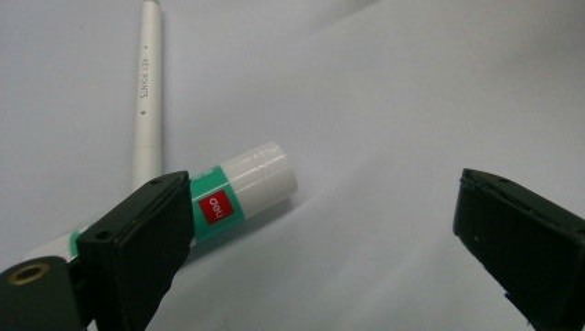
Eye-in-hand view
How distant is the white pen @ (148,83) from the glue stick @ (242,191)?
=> 8.7 cm.
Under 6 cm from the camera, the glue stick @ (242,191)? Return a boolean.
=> False
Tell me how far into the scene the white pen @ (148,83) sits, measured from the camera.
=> 15.6 cm.
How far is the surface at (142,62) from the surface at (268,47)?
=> 7.5 cm.
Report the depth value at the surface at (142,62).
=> 16.3 cm.
